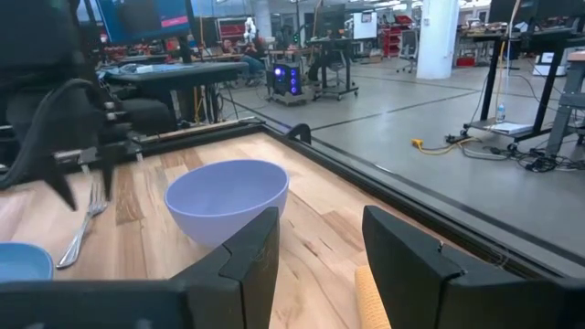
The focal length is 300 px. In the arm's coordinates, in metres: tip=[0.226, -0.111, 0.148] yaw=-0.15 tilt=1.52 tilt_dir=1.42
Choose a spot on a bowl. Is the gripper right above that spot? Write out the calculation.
Bowl: pixel (218, 196)
Spot straight below the gripper: below the picture
Gap right in the picture ≈ -0.119 m
Gap up in the picture ≈ 0.274 m
Picture right, in the arm's axes = (cos(yaw), sin(yaw)) = (cos(-0.15), sin(-0.15)) = (0.989, -0.149)
Picture up, in the arm's axes = (-sin(yaw), cos(yaw)) = (0.149, 0.989)
Move = gap right × picture right + gap up × picture up = -0.119 × (0.989, -0.149) + 0.274 × (0.149, 0.989) = (-0.077, 0.289) m
Goal = tip + move = (0.226, -0.111) + (-0.077, 0.289) = (0.149, 0.178) m
Distance to move = √((-0.077)² + 0.289²) = 0.299 m
Lined up (within 0.02 m)? 0.299 ≥ 0.02, so no
